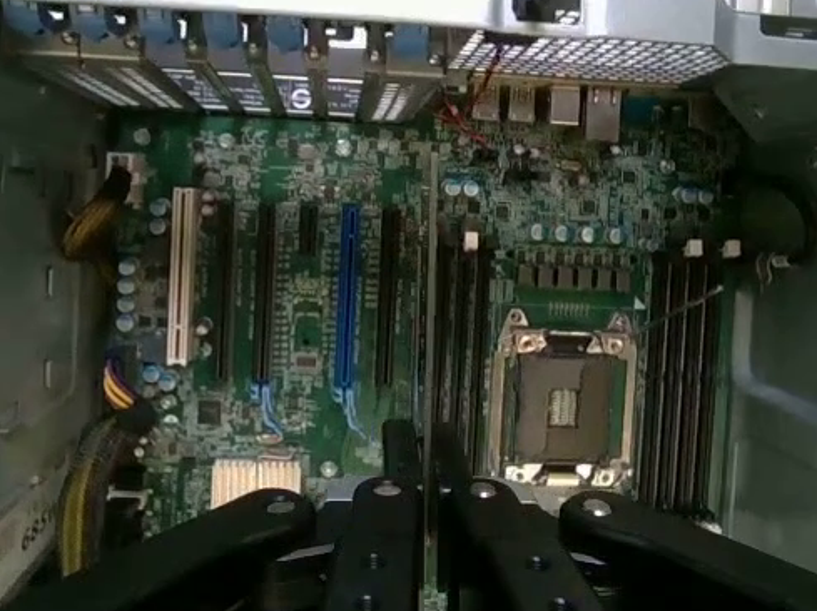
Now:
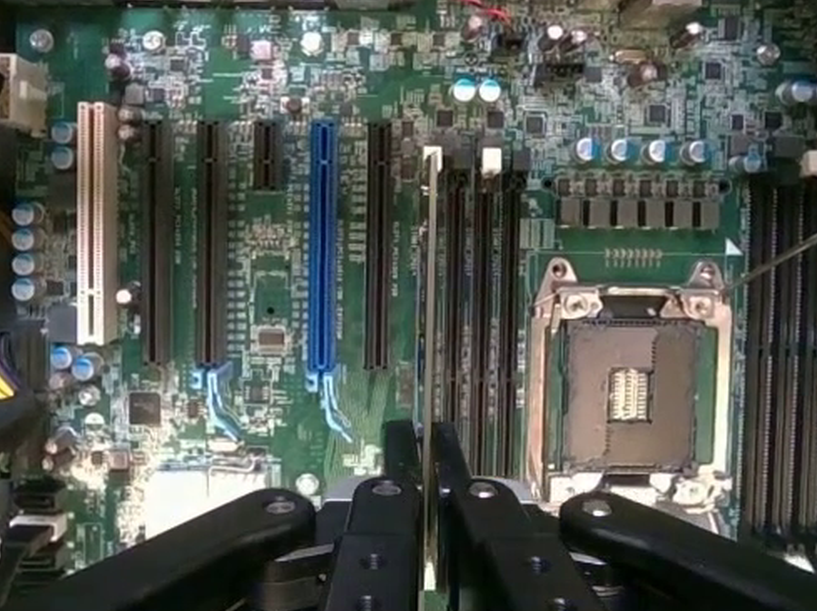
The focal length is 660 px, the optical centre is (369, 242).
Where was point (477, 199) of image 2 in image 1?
[459, 264]
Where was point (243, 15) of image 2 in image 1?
[292, 124]
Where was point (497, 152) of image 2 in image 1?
[475, 235]
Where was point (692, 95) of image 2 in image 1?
[614, 194]
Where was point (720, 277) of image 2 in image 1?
[630, 325]
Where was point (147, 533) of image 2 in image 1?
[209, 505]
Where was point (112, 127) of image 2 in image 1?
[197, 205]
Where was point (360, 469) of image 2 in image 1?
[367, 459]
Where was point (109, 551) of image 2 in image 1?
[177, 520]
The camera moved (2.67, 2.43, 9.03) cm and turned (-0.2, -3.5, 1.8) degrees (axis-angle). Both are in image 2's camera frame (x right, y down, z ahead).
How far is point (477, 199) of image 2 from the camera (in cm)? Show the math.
In image 1: (459, 264)
Lens distortion: small
Corrected for the turn = (459, 264) rotated by (0.2, 3.5, -1.8) degrees = (501, 258)
Parallax in y = 258 - 199 = 59 px
Pixels from centre = 258 - 242 = 16 px
Depth = (focal length * move down - pixels from centre * move ahead) / parallax = (660 * 2.43 - 16 * 9.03) / 59 = (1603.8 - 144.48) / 59 = 1459.32 / 59 = 24.7 cm
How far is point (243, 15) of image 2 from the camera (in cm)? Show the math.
In image 1: (292, 124)
Lens distortion: small
Corrected for the turn = (292, 124) rotated by (0.2, 3.5, -1.8) degrees = (329, 124)
Parallax in y = 124 - 15 = 109 px
Pixels from centre = 124 - 242 = -118 px
Depth = (focal length * move down - pixels from centre * move ahead) / parallax = (660 * 2.43 - (-118) * 9.03) / 109 = (1603.8 - (-1065.54)) / 109 = 2669.34 / 109 = 24.5 cm
